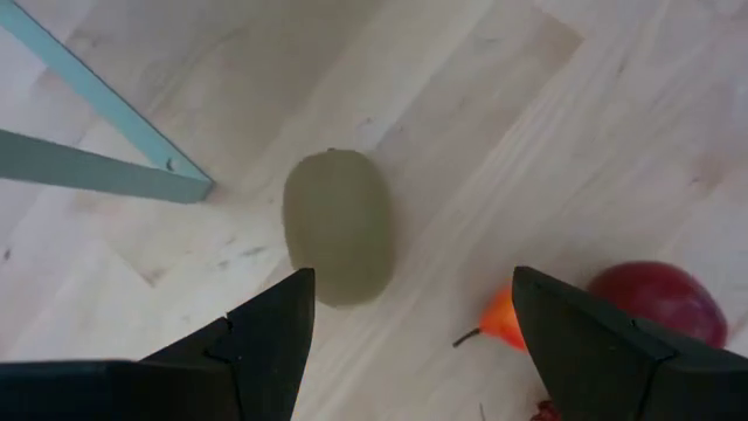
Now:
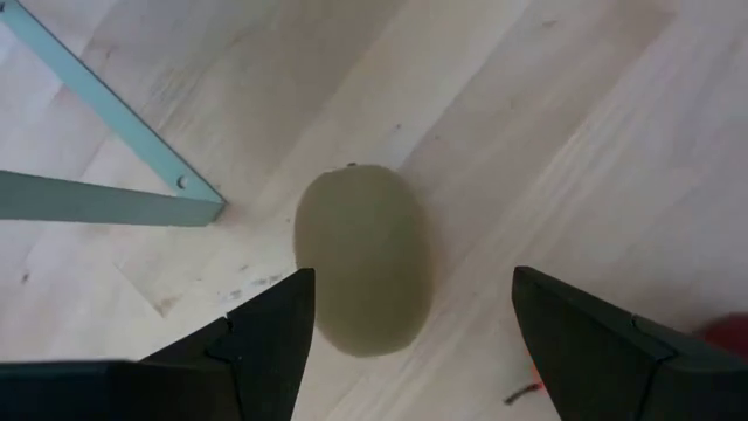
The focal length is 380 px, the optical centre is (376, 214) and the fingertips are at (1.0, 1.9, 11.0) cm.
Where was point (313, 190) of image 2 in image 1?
[296, 171]
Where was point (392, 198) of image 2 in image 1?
[364, 178]
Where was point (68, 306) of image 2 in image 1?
[54, 280]
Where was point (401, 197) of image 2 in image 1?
[373, 180]
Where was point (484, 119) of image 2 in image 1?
[439, 115]
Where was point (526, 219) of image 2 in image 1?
[472, 197]
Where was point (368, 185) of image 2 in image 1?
[346, 170]
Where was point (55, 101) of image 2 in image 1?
[38, 83]
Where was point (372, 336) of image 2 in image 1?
[348, 293]
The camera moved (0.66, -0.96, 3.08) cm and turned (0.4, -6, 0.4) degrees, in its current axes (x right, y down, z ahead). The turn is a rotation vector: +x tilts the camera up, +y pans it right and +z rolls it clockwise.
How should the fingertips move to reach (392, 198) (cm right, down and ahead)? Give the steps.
In image 1: (364, 178)
Lens distortion: small
Without the rotation = (364, 178) rotated by (-0.4, 6, -0.4) degrees = (404, 181)
Shift in y = 181 - 198 = -17 px
Pixels from centre = 181 - 214 = -33 px
Depth = (focal length * move down - pixels from centre * move ahead) / shift = (380 * (-0.96) - (-33) * 3.08) / (-17) = (-364.8 - (-101.64)) / (-17) = -263.16 / (-17) = 15.5 cm
Right of the camera = (x - centre x) * depth / focal length = (392 - 376) * 15.5 / 380 = 0.7 cm
Down from the camera = (y - centre y) * depth / focal length = (198 - 214) * 15.5 / 380 = -0.7 cm
Offset = (right, down, depth) - fingertips = (0.7, -0.7, 15.5) - (1.0, 1.9, 11.0) = (-0.3, -2.6, 4.5) cm
If I closed now, would that point be between the fingertips? no
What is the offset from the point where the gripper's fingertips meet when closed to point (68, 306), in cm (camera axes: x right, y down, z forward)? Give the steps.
In image 1: (54, 280)
Lens distortion: small
Without the rotation = (54, 280) rotated by (-0.4, 6, -0.4) degrees = (117, 280)
Shift in x = 117 - 68 = 49 px
Pixels from centre = 117 - 376 = -259 px
Depth = (focal length * move right - pixels from centre * move ahead) / shift = (380 * 0.66 - (-259) * 3.08) / 49 = (250.8 - (-797.72)) / 49 = 1048.52 / 49 = 21.4 cm
Right of the camera ≈ -17.7 cm
Down from the camera ≈ 5.3 cm
Offset = (right, down, depth) - fingertips = (-17.7, 5.3, 21.4) - (1.0, 1.9, 11.0) = (-18.7, 3.4, 10.4) cm
If I closed now, would that point be between the fingertips? no
